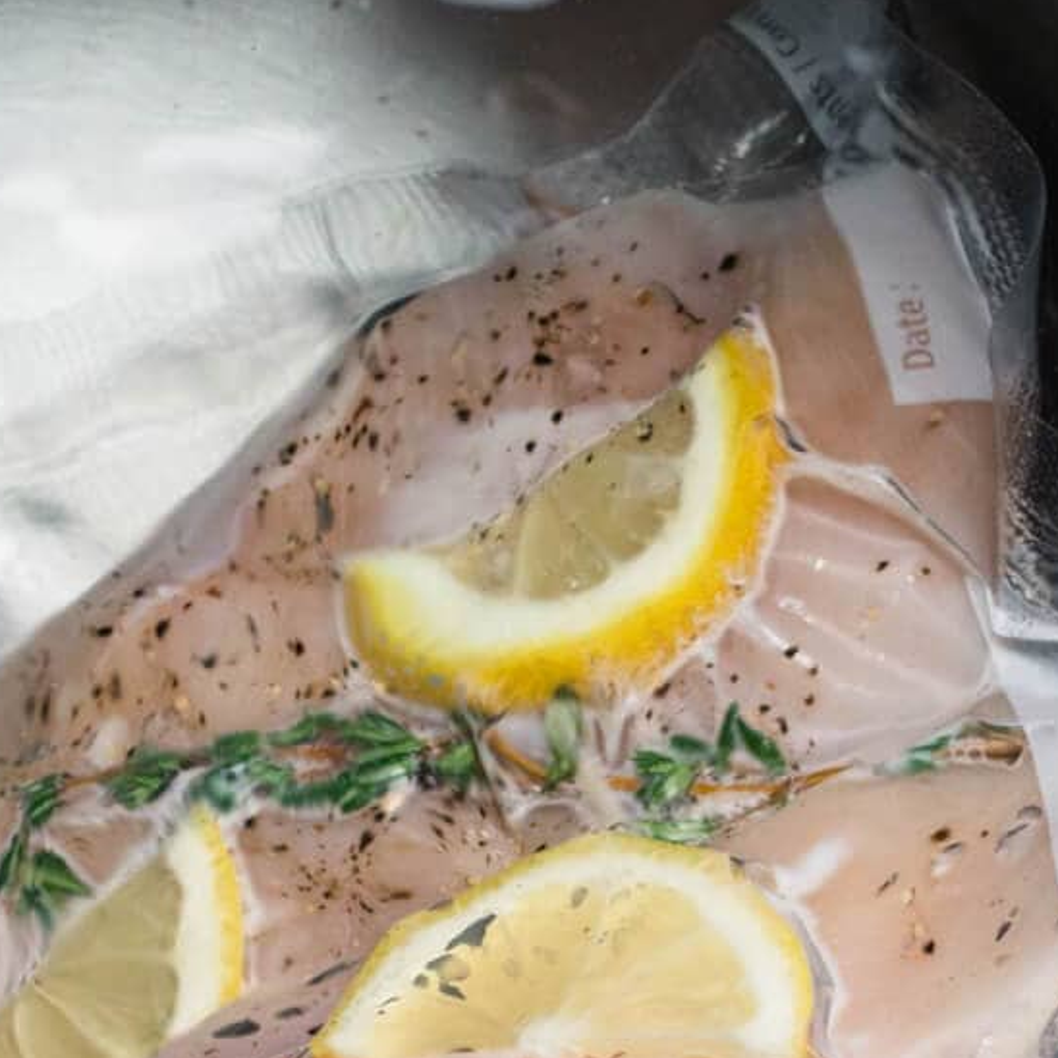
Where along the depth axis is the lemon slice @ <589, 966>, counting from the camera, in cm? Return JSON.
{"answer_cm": 34.1}
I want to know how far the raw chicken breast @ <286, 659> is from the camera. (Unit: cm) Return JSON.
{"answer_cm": 37.0}
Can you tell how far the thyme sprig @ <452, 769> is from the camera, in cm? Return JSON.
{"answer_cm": 36.2}
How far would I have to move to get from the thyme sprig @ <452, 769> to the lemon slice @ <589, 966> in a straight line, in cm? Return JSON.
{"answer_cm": 3.5}
